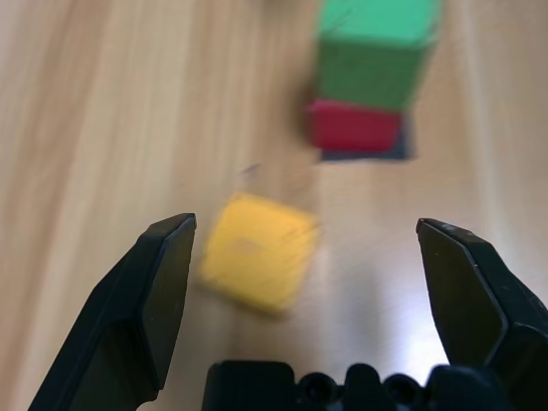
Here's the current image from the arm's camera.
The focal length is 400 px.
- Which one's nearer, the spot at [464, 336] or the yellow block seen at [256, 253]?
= spot at [464, 336]
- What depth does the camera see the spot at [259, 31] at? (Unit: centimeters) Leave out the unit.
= 24.0
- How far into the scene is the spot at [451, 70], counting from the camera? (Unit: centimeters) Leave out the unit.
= 21.3
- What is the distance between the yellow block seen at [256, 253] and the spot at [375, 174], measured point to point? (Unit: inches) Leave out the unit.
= 3.2
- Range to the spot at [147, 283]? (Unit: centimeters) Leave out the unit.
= 8.4
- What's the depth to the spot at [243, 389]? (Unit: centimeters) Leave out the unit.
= 6.1
